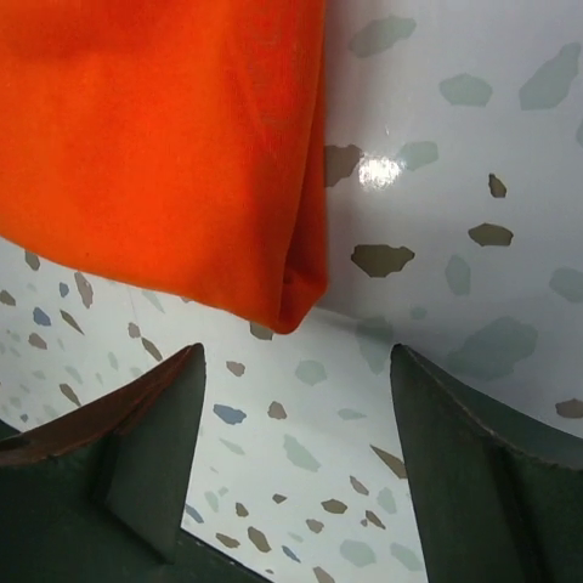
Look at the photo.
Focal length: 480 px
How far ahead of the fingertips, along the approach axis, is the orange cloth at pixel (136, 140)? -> 3.9 centimetres
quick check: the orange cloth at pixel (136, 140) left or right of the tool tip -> left
